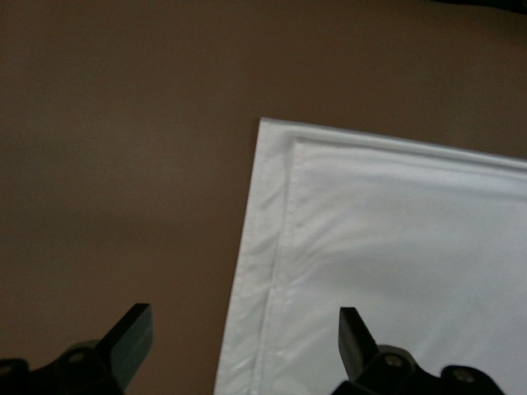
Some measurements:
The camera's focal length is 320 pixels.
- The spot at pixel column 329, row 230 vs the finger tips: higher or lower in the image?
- Higher.
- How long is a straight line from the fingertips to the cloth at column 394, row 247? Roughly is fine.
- About 10 in.
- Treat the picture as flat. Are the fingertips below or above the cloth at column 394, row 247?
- Below.
